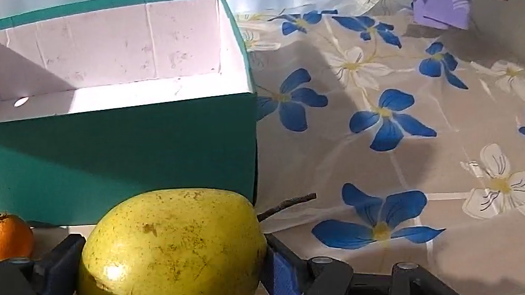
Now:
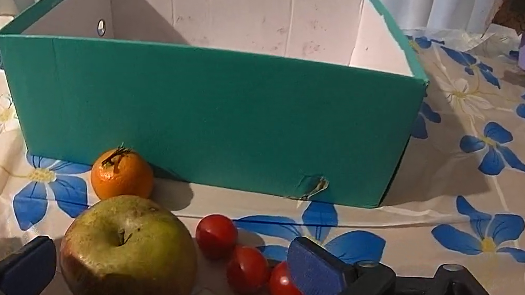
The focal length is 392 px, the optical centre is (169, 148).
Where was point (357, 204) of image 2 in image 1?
hidden
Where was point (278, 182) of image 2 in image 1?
hidden
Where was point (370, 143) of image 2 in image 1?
[213, 167]
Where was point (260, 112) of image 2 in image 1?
[97, 164]
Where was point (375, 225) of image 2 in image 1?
hidden
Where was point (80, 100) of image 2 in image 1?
out of view
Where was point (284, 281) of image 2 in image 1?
out of view
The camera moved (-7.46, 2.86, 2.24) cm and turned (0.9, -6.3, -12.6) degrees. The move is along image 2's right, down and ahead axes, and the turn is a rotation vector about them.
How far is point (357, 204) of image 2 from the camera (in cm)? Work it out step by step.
In image 1: hidden, so can't triangulate
Estimated depth ≈ 25.7 cm
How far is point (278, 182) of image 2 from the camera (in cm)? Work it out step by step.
In image 1: hidden, so can't triangulate
Estimated depth ≈ 26.2 cm
